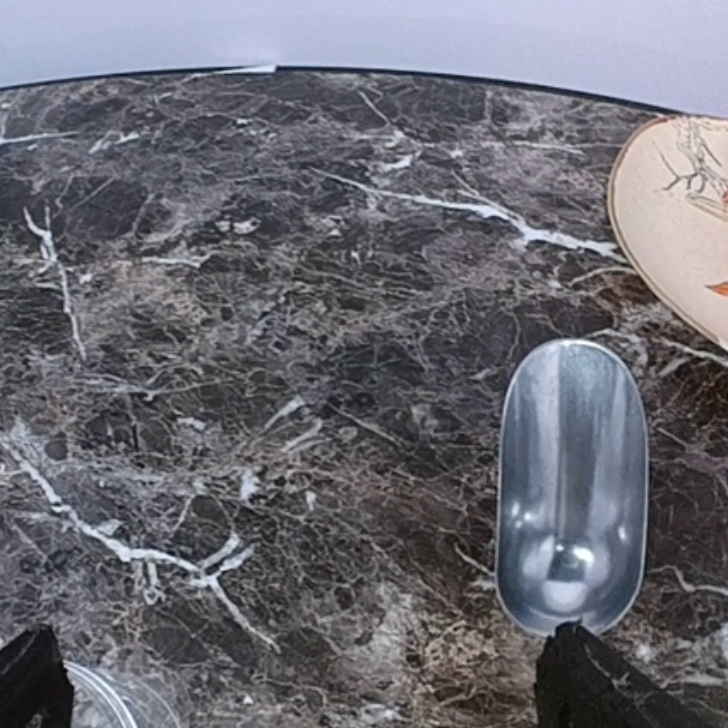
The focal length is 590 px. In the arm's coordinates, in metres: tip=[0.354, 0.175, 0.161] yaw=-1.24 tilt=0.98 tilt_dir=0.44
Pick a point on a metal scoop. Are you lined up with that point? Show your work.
Metal scoop: at (574, 434)
Spot straight below the gripper: (363, 669)
Gap right in the image ≈ 0.088 m
Gap up in the image ≈ 0.079 m
Image right, in the arm's axes = (cos(yaw), sin(yaw)) = (cos(-1.24), sin(-1.24)) = (0.325, -0.946)
Image up, in the arm's axes = (-sin(yaw), cos(yaw)) = (0.946, 0.325)
Move = gap right · image right + gap up · image up = 0.088 · (0.325, -0.946) + 0.079 · (0.946, 0.325) = (0.103, -0.058) m
Target = tip + move = (0.354, 0.175) + (0.103, -0.058) = (0.457, 0.117) m
Length of the move = √(0.103² + (-0.058)²) = 0.118 m
Lined up (within 0.02 m)? 0.118 ≥ 0.02, so no
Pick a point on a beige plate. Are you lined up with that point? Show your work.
Beige plate: at (691, 230)
Spot straight below the gripper: (363, 669)
Gap right in the image ≈ 0.207 m
Gap up in the image ≈ 0.208 m
Image right, in the arm's axes = (cos(yaw), sin(yaw)) = (cos(-1.24), sin(-1.24)) = (0.325, -0.946)
Image up, in the arm's axes = (-sin(yaw), cos(yaw)) = (0.946, 0.325)
Move = gap right · image right + gap up · image up = 0.207 · (0.325, -0.946) + 0.208 · (0.946, 0.325) = (0.264, -0.128) m
Target = tip + move = (0.354, 0.175) + (0.264, -0.128) = (0.618, 0.047) m
Length of the move = √(0.264² + (-0.128)²) = 0.293 m
Lined up (within 0.02 m)? 0.293 ≥ 0.02, so no
